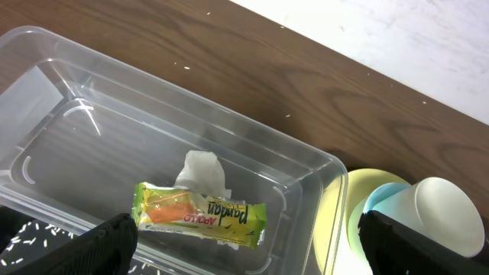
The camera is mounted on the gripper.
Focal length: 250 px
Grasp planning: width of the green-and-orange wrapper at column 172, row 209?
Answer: About 3.9cm
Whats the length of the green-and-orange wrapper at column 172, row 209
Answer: About 13.1cm
